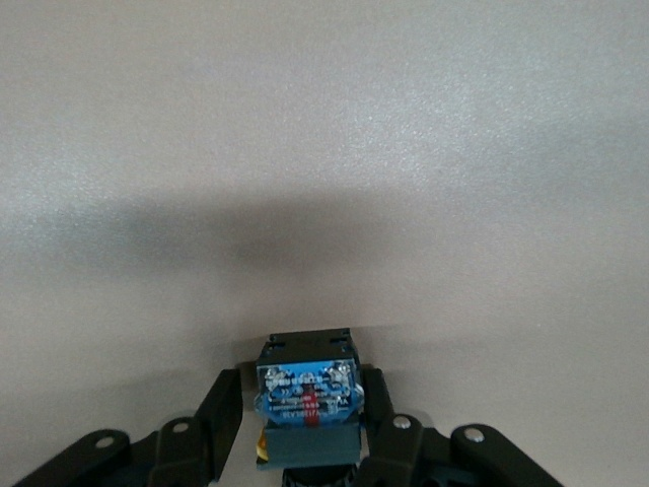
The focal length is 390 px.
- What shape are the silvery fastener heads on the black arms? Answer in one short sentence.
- The fastener heads are round.
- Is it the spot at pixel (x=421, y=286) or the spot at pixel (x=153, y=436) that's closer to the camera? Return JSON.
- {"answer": "spot at pixel (x=153, y=436)"}
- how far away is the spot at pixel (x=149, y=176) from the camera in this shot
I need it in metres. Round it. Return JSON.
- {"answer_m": 0.14}
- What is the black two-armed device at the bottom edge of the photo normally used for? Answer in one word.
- Gripping
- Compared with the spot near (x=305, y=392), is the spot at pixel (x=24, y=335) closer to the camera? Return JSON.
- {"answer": false}
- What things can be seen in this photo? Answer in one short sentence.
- A small block-like item with a blue printed picture sits between two black gripper arms, in front of a plain pale surface.
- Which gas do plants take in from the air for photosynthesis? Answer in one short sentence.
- Plants take in carbon dioxide for photosynthesis.
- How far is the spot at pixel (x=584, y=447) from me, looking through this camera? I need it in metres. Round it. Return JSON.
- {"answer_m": 0.16}
